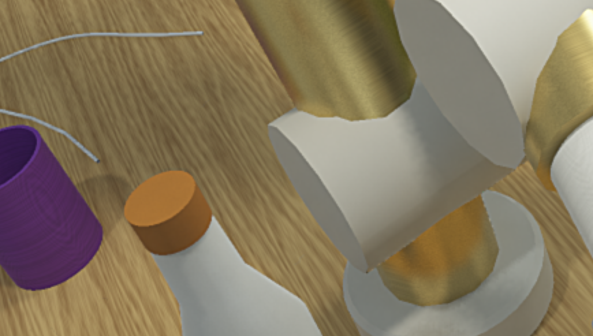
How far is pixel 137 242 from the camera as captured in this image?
0.78m

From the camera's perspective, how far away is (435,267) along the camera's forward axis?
56.9 cm

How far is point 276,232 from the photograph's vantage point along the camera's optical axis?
736 millimetres

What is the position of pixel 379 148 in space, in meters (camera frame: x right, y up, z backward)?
(0.040, 0.010, -0.513)

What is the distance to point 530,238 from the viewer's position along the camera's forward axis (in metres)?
0.60

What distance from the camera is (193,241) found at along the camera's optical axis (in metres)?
0.42

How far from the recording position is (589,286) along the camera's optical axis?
0.60 metres

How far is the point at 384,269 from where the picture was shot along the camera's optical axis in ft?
1.93

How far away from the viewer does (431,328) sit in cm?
58.0

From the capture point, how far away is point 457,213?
0.56 metres

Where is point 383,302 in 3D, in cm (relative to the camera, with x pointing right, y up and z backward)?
(5.0, -7.7, -60.7)
